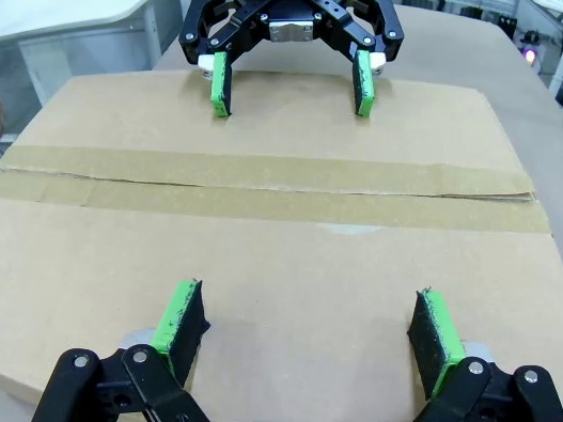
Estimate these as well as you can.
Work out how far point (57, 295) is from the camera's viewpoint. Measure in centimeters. I'd estimate 15.4 cm.
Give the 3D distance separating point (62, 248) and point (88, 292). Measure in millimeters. Roughly 33 mm in a straight line.
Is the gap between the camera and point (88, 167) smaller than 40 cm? Yes
